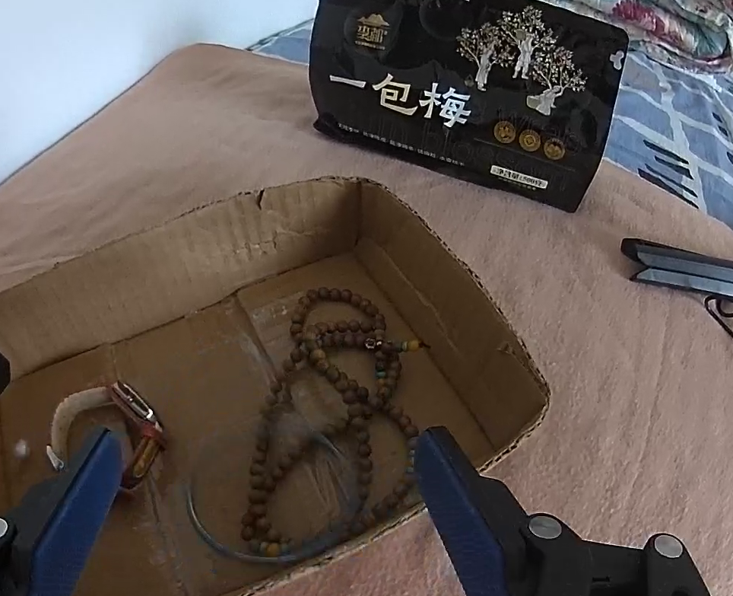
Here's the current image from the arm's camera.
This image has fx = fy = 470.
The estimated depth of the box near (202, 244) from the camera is 23.9 cm.
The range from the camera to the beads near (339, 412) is 22.3 cm.
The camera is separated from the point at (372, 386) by 23.3 cm.
